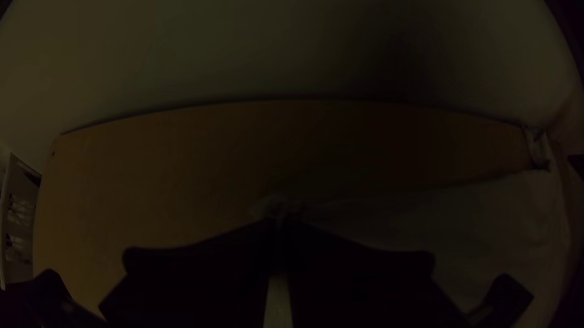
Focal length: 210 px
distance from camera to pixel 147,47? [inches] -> 5 in, roughly.
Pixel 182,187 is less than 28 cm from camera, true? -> yes
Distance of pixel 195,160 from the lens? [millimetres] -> Approximately 133 mm.
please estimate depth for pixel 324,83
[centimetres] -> I'd say 17 cm.
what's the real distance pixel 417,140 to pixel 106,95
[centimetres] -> About 28 cm apart.
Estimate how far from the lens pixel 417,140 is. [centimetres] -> It's 13 cm away.
